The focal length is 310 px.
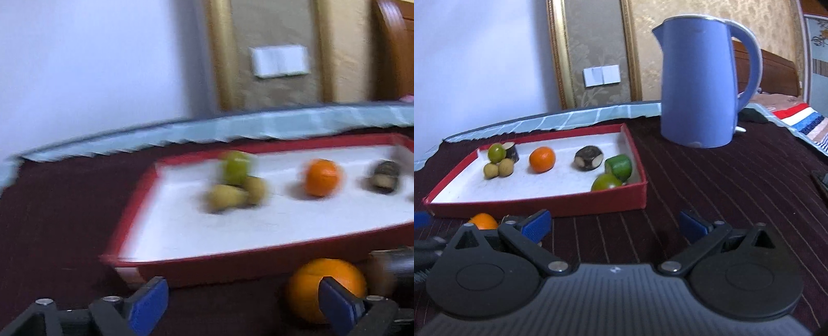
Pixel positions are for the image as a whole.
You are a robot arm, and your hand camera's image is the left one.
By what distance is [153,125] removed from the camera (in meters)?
0.703

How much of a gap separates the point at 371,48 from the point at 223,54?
23.67 inches

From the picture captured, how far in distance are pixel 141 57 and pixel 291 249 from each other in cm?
88.0

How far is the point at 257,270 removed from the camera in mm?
203

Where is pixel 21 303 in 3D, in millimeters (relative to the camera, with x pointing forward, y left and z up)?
(222, 172, -113)

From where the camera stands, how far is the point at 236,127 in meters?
0.582

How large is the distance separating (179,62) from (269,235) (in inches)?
32.15

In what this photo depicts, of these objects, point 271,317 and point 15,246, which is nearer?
point 271,317

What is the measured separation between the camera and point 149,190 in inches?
12.64

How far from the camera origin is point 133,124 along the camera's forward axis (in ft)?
3.259

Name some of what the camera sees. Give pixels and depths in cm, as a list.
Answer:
- dark chunk (397, 268): 15.4 cm
- loose orange (304, 289): 16.3 cm

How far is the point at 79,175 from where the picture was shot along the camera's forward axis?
1.596 feet

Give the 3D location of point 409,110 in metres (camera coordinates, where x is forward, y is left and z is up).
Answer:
(0.548, -0.424, 0.138)

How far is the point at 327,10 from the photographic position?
2.862ft

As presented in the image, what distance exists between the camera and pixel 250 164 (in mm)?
303

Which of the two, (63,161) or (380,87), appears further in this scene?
(380,87)

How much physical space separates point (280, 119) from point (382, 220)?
371 mm

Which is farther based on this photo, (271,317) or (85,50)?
(85,50)
